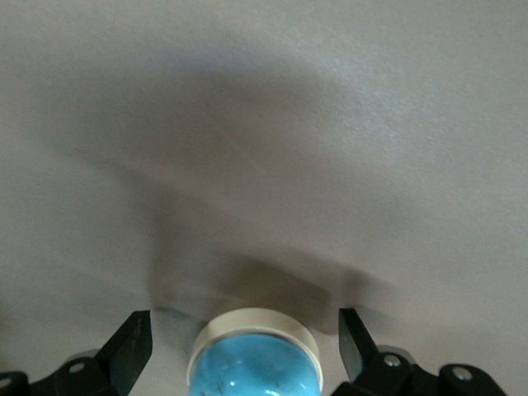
The depth of the blue bell seen at (255, 364) is 5 inches.
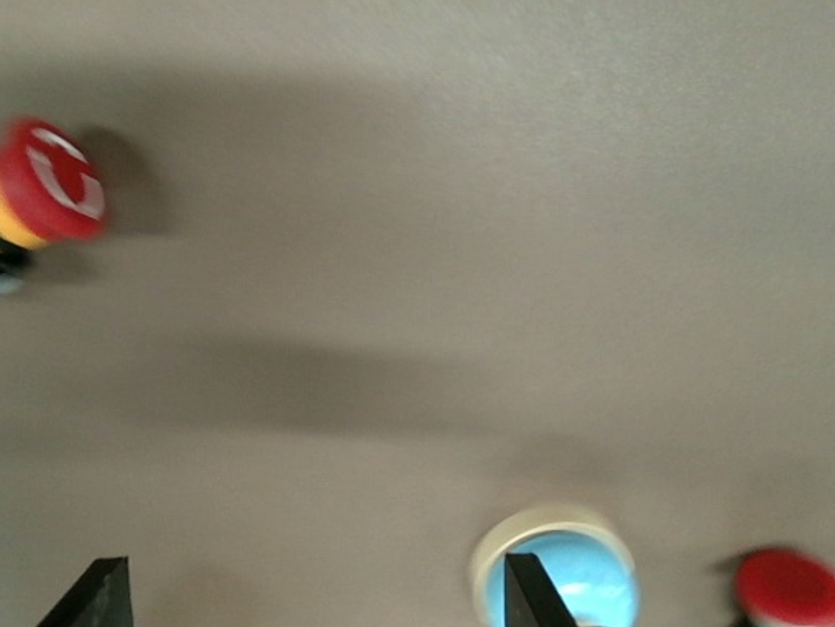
The depth of the red push button seen at (789, 598) is 10 inches.
